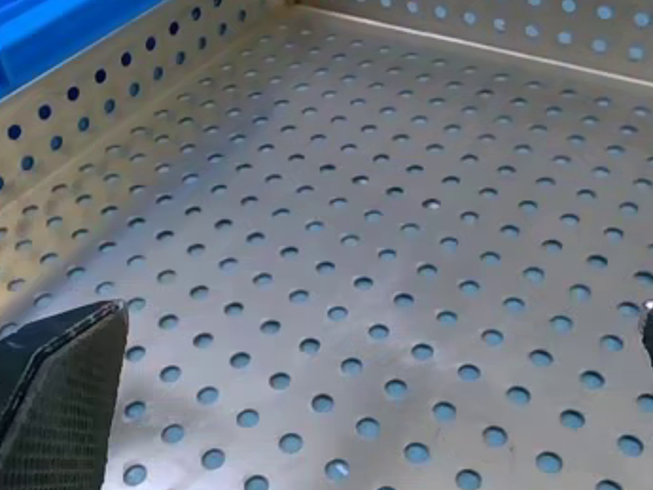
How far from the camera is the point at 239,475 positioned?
19.3 cm

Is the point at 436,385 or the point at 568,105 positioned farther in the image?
the point at 568,105

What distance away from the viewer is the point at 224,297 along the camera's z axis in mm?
239

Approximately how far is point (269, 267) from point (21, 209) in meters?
0.11

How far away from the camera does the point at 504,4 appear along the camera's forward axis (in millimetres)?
328

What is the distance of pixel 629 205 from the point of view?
0.26 meters

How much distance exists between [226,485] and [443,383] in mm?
65

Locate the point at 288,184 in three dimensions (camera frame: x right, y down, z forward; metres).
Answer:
(-0.014, -0.022, 0.280)

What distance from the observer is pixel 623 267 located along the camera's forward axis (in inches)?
9.20

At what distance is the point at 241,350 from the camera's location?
0.732 feet

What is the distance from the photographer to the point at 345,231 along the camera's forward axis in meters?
0.26

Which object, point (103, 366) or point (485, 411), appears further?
point (485, 411)

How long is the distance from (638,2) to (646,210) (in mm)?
92

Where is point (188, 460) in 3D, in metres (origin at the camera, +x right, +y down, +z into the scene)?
(-0.036, 0.057, 0.197)

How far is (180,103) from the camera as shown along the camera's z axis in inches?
13.02

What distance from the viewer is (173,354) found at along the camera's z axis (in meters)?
0.22

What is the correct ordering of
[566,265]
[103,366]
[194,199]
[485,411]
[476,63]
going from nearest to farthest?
[103,366] → [485,411] → [566,265] → [194,199] → [476,63]

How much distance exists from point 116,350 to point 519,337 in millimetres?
151

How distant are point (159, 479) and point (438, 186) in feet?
0.46

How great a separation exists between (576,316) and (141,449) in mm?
129

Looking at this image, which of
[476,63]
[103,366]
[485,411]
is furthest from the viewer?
[476,63]

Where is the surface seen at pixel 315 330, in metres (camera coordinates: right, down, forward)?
(-0.003, 0.026, 0.227)
